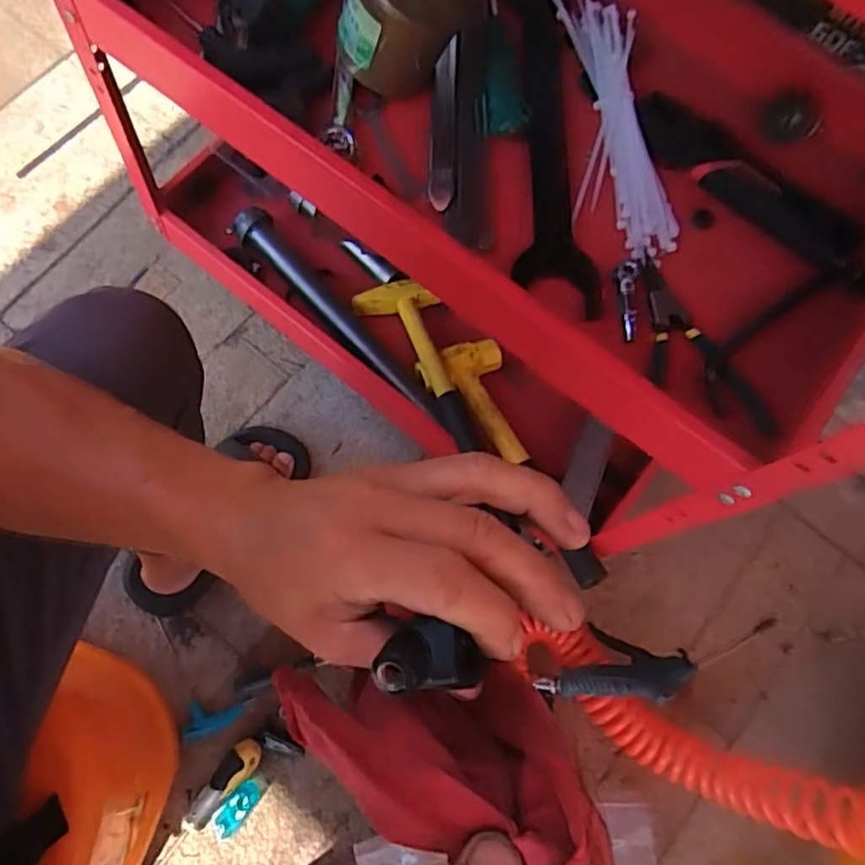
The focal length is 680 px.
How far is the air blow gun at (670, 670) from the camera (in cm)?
74.3
